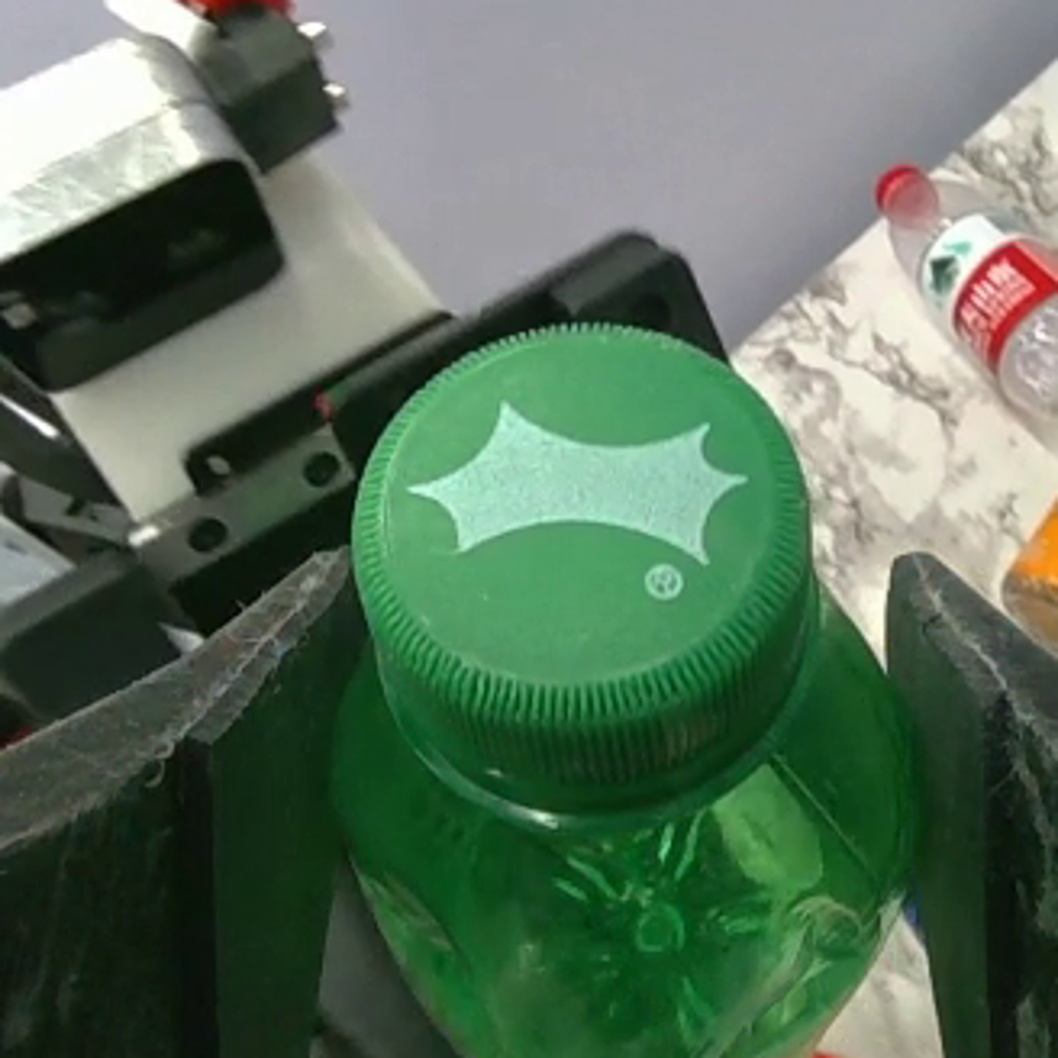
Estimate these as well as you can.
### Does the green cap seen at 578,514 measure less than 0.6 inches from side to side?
No.

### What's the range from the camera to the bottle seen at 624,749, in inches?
I'd say 4.1 inches.

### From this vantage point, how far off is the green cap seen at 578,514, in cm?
It's roughly 11.2 centimeters from the lens.

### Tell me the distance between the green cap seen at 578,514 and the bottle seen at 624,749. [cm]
Estimated: 2.1 centimeters.

